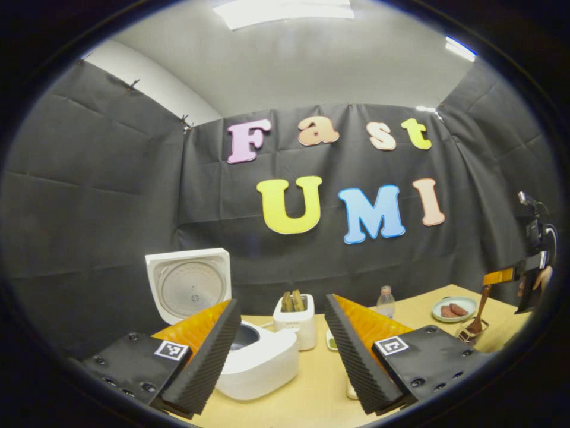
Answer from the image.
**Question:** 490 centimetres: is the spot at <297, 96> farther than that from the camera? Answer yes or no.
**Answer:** No.

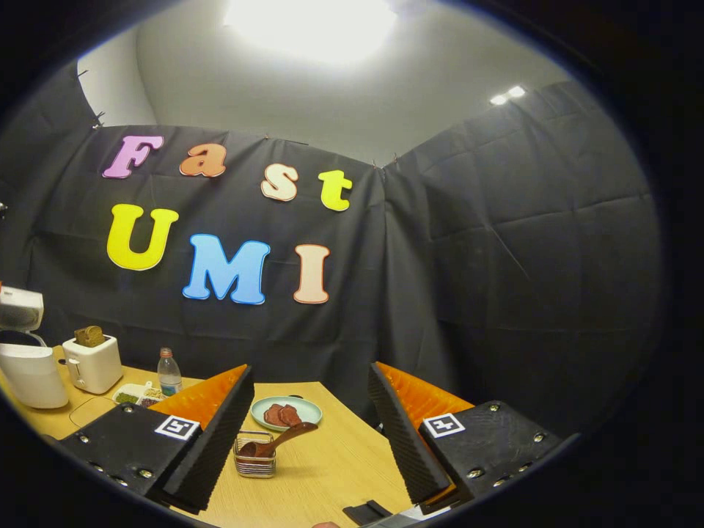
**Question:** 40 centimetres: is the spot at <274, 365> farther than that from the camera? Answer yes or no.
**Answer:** Yes.

